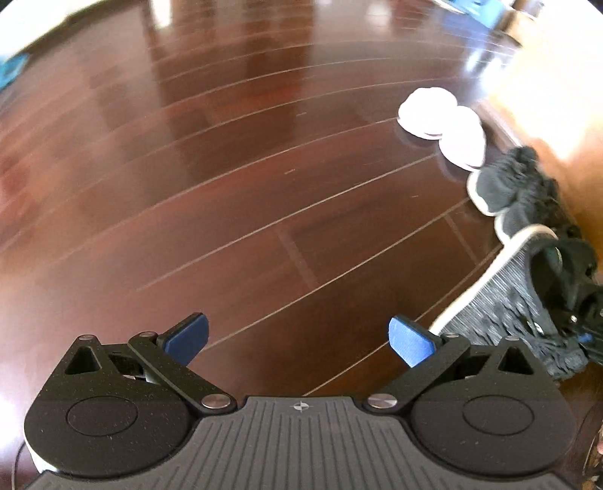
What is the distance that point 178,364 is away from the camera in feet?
0.252

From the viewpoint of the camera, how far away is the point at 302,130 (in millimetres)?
489

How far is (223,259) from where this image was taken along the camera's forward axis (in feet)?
1.261

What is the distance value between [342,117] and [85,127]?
551 millimetres

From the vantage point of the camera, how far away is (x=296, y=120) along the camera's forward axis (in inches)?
19.59

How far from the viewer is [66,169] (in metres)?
0.400

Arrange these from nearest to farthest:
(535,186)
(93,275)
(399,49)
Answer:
(93,275), (535,186), (399,49)

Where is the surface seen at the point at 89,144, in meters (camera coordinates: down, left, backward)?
(-0.219, 0.428, -0.426)

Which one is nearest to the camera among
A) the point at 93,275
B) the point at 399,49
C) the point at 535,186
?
the point at 93,275

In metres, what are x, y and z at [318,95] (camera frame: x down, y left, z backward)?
(-0.328, -0.034, -0.535)

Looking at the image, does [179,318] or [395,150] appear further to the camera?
[395,150]

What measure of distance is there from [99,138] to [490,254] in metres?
0.795

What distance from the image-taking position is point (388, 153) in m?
0.499

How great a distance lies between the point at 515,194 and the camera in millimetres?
466

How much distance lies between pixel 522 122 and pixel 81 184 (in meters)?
1.009

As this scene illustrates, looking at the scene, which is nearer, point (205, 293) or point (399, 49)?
point (205, 293)

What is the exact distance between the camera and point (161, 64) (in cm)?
53.4

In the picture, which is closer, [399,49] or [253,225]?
[253,225]

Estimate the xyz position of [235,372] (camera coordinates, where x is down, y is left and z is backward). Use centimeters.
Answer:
(14.9, 8.3, -33.3)

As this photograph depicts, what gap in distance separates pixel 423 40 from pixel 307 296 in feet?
3.409

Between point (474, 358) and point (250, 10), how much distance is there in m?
1.074

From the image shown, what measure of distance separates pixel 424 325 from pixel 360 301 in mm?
109

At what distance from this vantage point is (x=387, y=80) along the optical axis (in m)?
0.602
